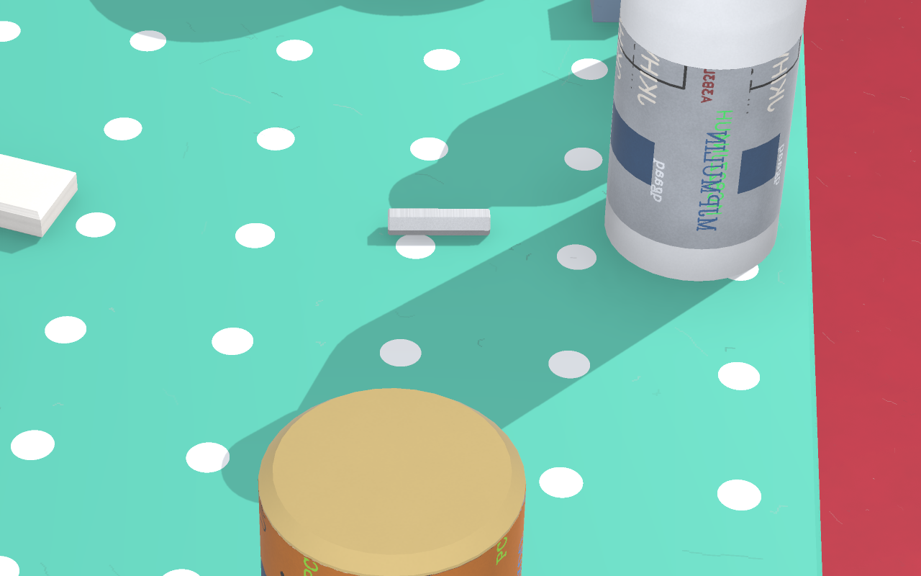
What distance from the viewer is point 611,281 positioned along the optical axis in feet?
3.237

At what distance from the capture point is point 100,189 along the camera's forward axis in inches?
40.18

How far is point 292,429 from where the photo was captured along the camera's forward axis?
2.502 feet

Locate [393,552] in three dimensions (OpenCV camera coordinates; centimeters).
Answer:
(-1.8, 7.0, 72.7)

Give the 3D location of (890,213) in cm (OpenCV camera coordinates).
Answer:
(39.4, -6.8, 249.9)

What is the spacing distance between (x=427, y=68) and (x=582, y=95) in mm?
63

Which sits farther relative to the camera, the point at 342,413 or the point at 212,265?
the point at 212,265

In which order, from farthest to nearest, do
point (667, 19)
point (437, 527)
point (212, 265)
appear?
1. point (212, 265)
2. point (667, 19)
3. point (437, 527)

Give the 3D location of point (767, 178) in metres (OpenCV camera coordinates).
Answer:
(0.109, -0.039, 0.970)

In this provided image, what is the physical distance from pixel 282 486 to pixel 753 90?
0.891 feet

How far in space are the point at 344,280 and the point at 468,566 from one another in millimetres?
266

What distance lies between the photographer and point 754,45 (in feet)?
3.030

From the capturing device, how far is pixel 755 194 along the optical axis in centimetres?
97.0

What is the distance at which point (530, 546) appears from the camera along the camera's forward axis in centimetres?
88.4

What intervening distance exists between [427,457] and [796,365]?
23.7 cm

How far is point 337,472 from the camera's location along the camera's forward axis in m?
0.750

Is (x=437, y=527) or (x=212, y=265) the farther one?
(x=212, y=265)

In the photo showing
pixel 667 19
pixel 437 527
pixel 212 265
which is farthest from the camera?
pixel 212 265

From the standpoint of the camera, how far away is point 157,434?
3.017 feet

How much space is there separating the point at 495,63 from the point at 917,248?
1.430 m

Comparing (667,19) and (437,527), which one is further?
(667,19)

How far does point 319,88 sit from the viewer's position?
1.073m

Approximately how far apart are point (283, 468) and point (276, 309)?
0.737 ft
